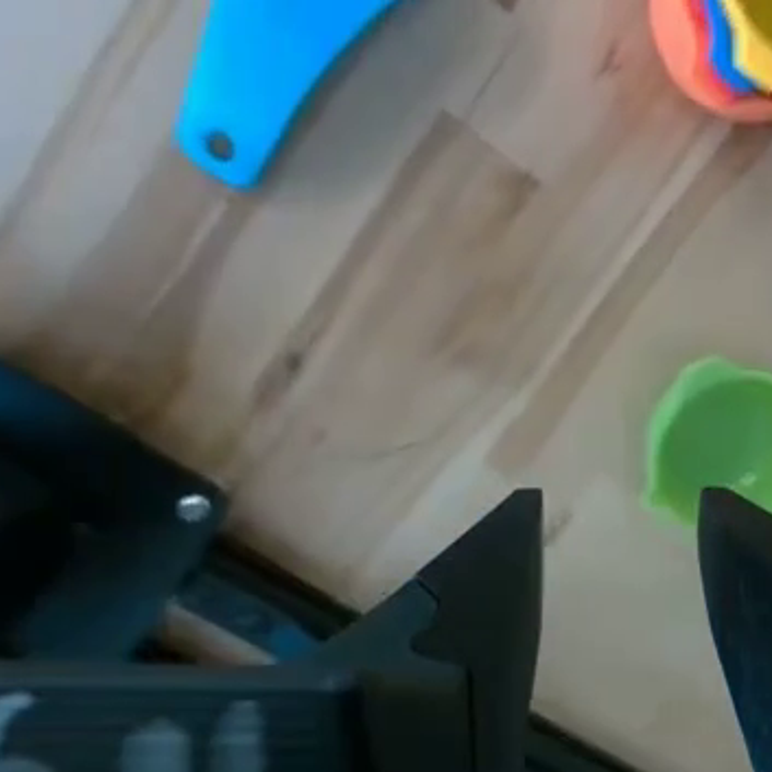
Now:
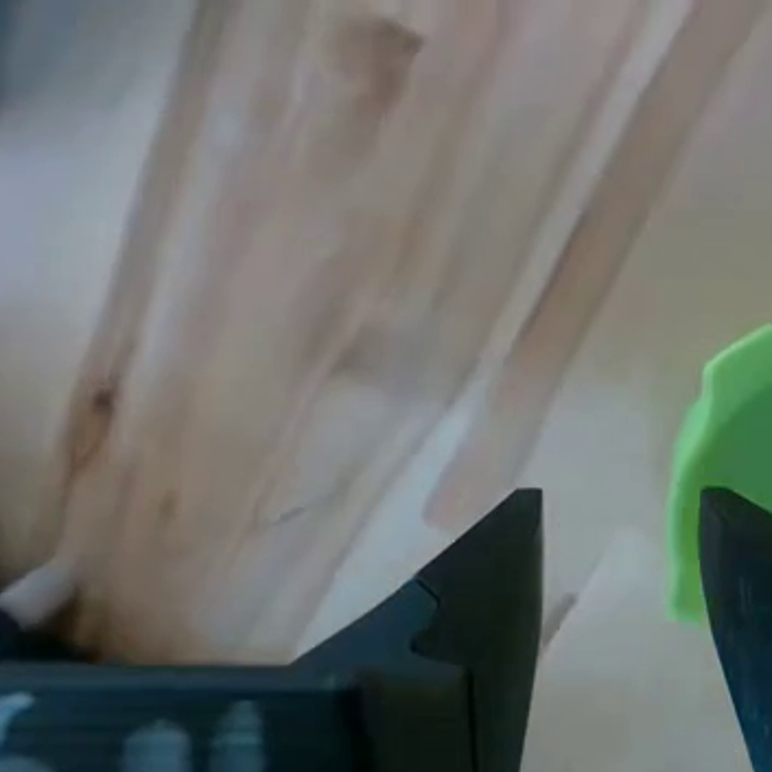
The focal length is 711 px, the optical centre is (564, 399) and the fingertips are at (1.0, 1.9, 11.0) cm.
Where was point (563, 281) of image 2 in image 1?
[594, 324]
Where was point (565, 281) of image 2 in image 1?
[595, 324]
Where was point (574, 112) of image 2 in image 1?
[617, 233]
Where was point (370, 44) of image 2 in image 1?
[512, 183]
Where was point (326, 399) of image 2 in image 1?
[440, 379]
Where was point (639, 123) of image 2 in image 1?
[650, 243]
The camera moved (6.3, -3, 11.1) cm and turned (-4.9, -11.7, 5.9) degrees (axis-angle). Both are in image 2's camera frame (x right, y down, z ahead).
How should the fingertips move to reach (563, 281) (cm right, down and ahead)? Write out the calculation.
Match in image 1: (594, 324)
Lens distortion: small
With the camera's turn undone = (594, 324) rotated by (4.9, 11.7, -5.9) degrees = (732, 248)
Parallax in x = 732 - 563 = 169 px
Pixels from centre = 732 - 564 = 168 px
Depth = (focal length × move right - pixels from centre × move ahead) / parallax = (711 × 6.3 - 168 × 11.1) / 169 = (4479.3 - 1864.8) / 169 = 2614.5 / 169 = 15.5 cm
Right of the camera = (x - centre x) × depth / focal length = (563 - 564) × 15.5 / 711 = 0.0 cm
Down from the camera = (y - centre y) × depth / focal length = (281 - 399) × 15.5 / 711 = -2.6 cm
Offset = (right, down, depth) - fingertips = (0.0, -2.6, 15.5) - (1.0, 1.9, 11.0) = (-1.0, -4.5, 4.5) cm
If I closed now, would that point be between the fingertips? no
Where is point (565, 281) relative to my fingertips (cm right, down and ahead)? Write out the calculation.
Match in image 1: (595, 324)
Lens distortion: small
With the camera's turn undone = (595, 324) rotated by (4.9, 11.7, -5.9) degrees = (734, 248)
Parallax in x = 734 - 565 = 169 px
Pixels from centre = 734 - 564 = 170 px
Depth = (focal length × move right - pixels from centre × move ahead) / parallax = (711 × 6.3 - 170 × 11.1) / 169 = (4479.3 - 1887) / 169 = 2592.3 / 169 = 15.3 cm
Right of the camera = (x - centre x) × depth / focal length = (565 - 564) × 15.3 / 711 = 0.0 cm
Down from the camera = (y - centre y) × depth / focal length = (281 - 399) × 15.3 / 711 = -2.5 cm
Offset = (right, down, depth) - fingertips = (0.0, -2.5, 15.3) - (1.0, 1.9, 11.0) = (-1.0, -4.4, 4.3) cm
If I closed now, would that point be between the fingertips? no
